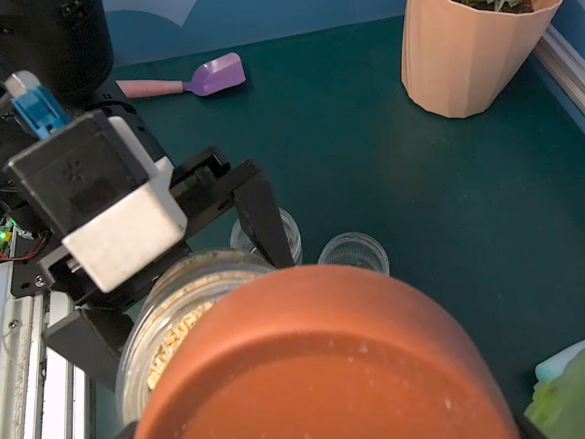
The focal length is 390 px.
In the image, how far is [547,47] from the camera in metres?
0.59

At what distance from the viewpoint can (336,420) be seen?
7.1 centimetres

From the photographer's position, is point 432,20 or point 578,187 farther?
point 578,187

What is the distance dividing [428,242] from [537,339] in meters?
0.16

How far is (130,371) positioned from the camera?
138mm

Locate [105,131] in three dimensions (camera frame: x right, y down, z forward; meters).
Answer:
(-0.058, -0.026, 0.126)

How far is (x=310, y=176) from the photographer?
22.34 inches

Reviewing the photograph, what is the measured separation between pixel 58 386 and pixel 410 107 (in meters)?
0.59

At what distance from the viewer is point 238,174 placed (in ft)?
0.69

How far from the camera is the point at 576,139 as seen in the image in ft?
1.92

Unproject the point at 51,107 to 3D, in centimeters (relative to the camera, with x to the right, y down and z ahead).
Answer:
(-7.8, -3.4, 13.3)

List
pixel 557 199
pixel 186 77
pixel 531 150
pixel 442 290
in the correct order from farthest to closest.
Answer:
pixel 186 77 > pixel 531 150 > pixel 557 199 > pixel 442 290

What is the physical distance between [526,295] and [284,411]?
1.617 feet

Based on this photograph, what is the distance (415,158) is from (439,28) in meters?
0.17

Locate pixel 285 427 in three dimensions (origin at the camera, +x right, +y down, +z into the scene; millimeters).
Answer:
(-1, 36, 72)

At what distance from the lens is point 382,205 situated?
21.21 inches

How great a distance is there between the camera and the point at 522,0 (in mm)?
521

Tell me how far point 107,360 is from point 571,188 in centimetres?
60.7

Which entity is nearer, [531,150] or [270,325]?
[270,325]

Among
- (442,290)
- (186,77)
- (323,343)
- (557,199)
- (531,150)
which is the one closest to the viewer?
(323,343)

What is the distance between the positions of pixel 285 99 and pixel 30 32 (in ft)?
1.66

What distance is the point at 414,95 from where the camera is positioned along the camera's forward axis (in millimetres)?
598

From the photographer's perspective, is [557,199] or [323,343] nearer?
[323,343]
